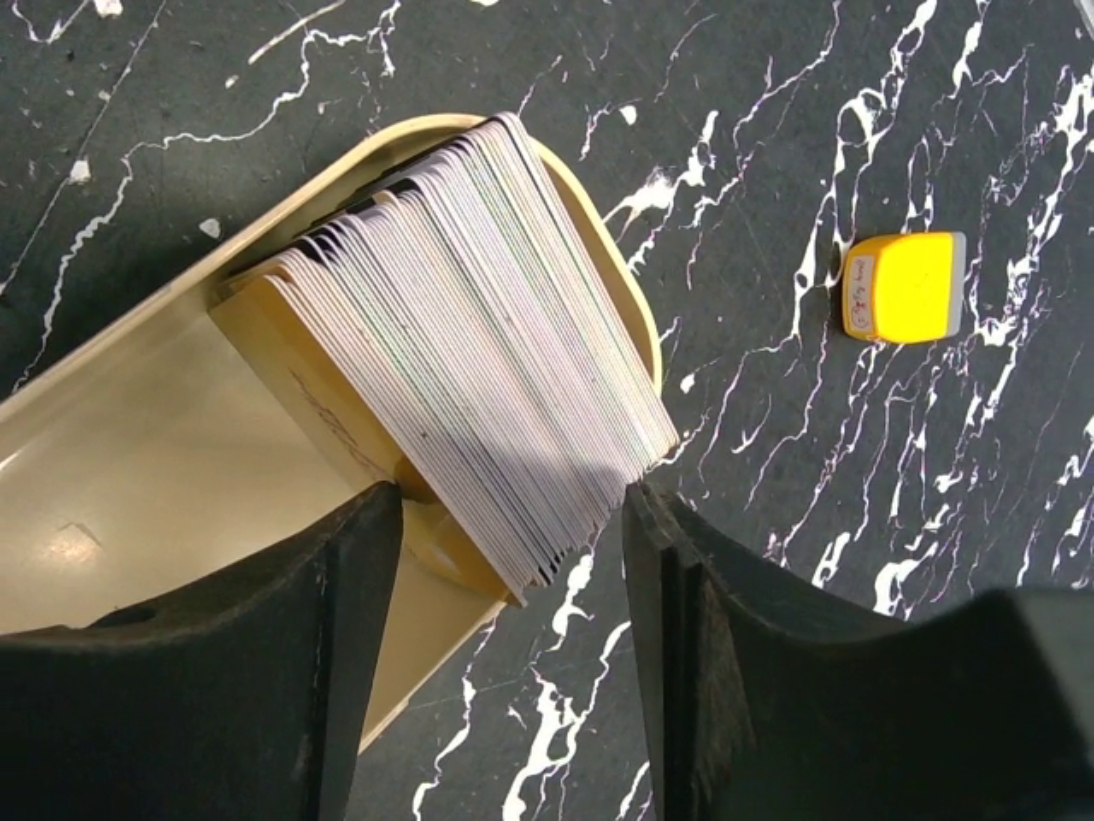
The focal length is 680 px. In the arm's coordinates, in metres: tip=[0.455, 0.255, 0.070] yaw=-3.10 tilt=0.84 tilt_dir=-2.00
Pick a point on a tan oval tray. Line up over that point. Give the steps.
Tan oval tray: pixel (154, 462)
Going straight down, the gripper lands at: (511, 492)
Offset right in the picture ~ -0.070 m
Offset up in the picture ~ 0.004 m
Picture right, in the arm's axes = (cos(yaw), sin(yaw)) = (cos(-3.10), sin(-3.10)) = (-0.999, -0.042)
Picture up, in the arm's axes = (-sin(yaw), cos(yaw)) = (0.042, -0.999)
Move = offset right * picture right + offset up * picture up = -0.070 * (-0.999, -0.042) + 0.004 * (0.042, -0.999) = (0.070, -0.001) m
New position = tip + move = (0.455, 0.255) + (0.070, -0.001) = (0.525, 0.254) m
Distance to move = sqrt(0.070**2 + (-0.001)**2) = 0.070 m
Lined up before moving (within 0.02 m)? 0.070 >= 0.02, so no
